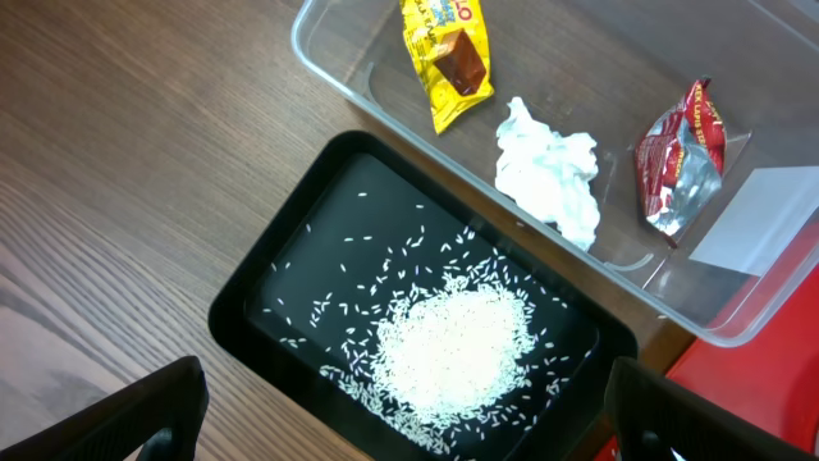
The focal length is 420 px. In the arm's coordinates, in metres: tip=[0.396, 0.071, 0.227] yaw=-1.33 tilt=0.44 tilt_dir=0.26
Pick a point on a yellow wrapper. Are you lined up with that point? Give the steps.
Yellow wrapper: pixel (437, 18)
Where the gripper would land: (411, 269)
Error right in the picture ≈ 0.014 m
Error up in the picture ≈ 0.171 m
Picture right, in the arm's axes = (cos(yaw), sin(yaw)) = (cos(-1.33), sin(-1.33)) = (0.238, -0.971)
Picture up, in the arm's axes = (-sin(yaw), cos(yaw)) = (0.971, 0.238)
Move = error right * picture right + error up * picture up = 0.014 * (0.238, -0.971) + 0.171 * (0.971, 0.238) = (0.169, 0.027) m
Target = tip + move = (0.396, 0.071) + (0.169, 0.027) = (0.565, 0.098) m
Distance to move = sqrt(0.169^2 + 0.027^2) = 0.171 m
Lined up (within 0.02 m)? 0.171 >= 0.02, so no
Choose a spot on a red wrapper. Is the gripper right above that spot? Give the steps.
Red wrapper: pixel (681, 147)
Where the gripper would land: (411, 269)
Error right in the picture ≈ 0.181 m
Error up in the picture ≈ 0.090 m
Picture right, in the arm's axes = (cos(yaw), sin(yaw)) = (cos(-1.33), sin(-1.33)) = (0.238, -0.971)
Picture up, in the arm's axes = (-sin(yaw), cos(yaw)) = (0.971, 0.238)
Move = error right * picture right + error up * picture up = 0.181 * (0.238, -0.971) + 0.090 * (0.971, 0.238) = (0.130, -0.154) m
Target = tip + move = (0.396, 0.071) + (0.130, -0.154) = (0.526, -0.083) m
Distance to move = sqrt(0.130^2 + (-0.154)^2) = 0.202 m
Lined up (within 0.02 m)? 0.202 >= 0.02, so no
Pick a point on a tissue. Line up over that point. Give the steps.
Tissue: pixel (547, 161)
Where the gripper would land: (411, 269)
Error right in the picture ≈ 0.095 m
Error up in the picture ≈ 0.082 m
Picture right, in the arm's axes = (cos(yaw), sin(yaw)) = (cos(-1.33), sin(-1.33)) = (0.238, -0.971)
Picture up, in the arm's axes = (-sin(yaw), cos(yaw)) = (0.971, 0.238)
Move = error right * picture right + error up * picture up = 0.095 * (0.238, -0.971) + 0.082 * (0.971, 0.238) = (0.102, -0.073) m
Target = tip + move = (0.396, 0.071) + (0.102, -0.073) = (0.498, -0.002) m
Distance to move = sqrt(0.102^2 + (-0.073)^2) = 0.125 m
Lined up to begin with (within 0.02 m)? 0.125 >= 0.02, so no
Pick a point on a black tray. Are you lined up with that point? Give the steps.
Black tray: pixel (286, 279)
Where the gripper would land: (411, 269)
Error right in the picture ≈ -0.101 m
Error up in the picture ≈ -0.010 m
Picture right, in the arm's axes = (cos(yaw), sin(yaw)) = (cos(-1.33), sin(-1.33)) = (0.238, -0.971)
Picture up, in the arm's axes = (-sin(yaw), cos(yaw)) = (0.971, 0.238)
Move = error right * picture right + error up * picture up = -0.101 * (0.238, -0.971) + (-0.010) * (0.971, 0.238) = (-0.034, 0.096) m
Target = tip + move = (0.396, 0.071) + (-0.034, 0.096) = (0.362, 0.167) m
Distance to move = sqrt((-0.034)^2 + 0.096^2) = 0.102 m
Lined up (within 0.02 m)? 0.102 >= 0.02, so no
